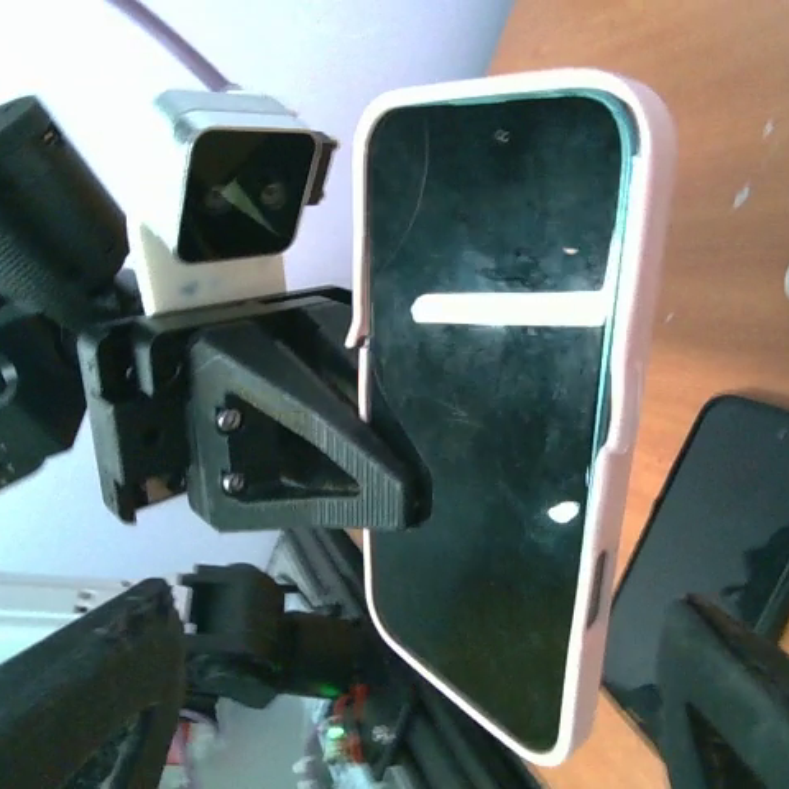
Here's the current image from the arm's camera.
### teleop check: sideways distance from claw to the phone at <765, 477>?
Right: 14.0 centimeters

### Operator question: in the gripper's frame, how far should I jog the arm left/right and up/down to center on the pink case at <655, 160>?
Right: 3.7 centimeters, up: 5.8 centimeters

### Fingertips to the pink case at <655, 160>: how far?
8.0 centimeters

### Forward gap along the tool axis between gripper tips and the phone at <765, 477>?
14.8 centimeters

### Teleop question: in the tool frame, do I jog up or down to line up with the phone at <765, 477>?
Down

